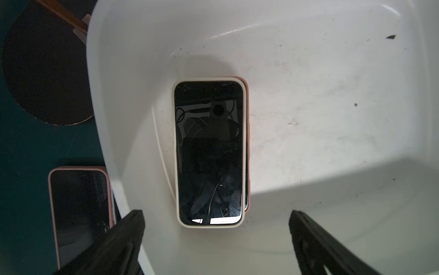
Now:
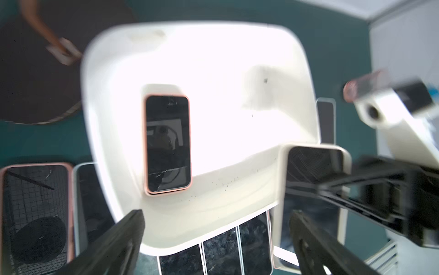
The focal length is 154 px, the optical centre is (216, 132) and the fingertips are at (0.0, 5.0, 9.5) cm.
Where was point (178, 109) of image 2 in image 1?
[235, 91]
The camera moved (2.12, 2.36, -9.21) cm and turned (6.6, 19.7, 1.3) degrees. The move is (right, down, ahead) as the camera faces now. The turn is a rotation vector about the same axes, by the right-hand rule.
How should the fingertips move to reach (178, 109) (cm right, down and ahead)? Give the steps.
Match in image 1: (235, 91)
Lens distortion: small
With the camera's turn undone = (235, 91) rotated by (-6.6, -19.7, -1.3) degrees = (181, 109)
Shift in x = 181 - 178 = 3 px, too small to triangulate
Estimated depth ≈ 25.3 cm
Right of the camera ≈ -6.4 cm
Down from the camera ≈ -3.6 cm
From the fingertips = (right, down, depth) - fingertips = (-6.4, -3.6, 25.3) - (0.0, 5.0, 9.5) = (-6.4, -8.6, 15.8) cm
Would closing now pinch that exact spot? no
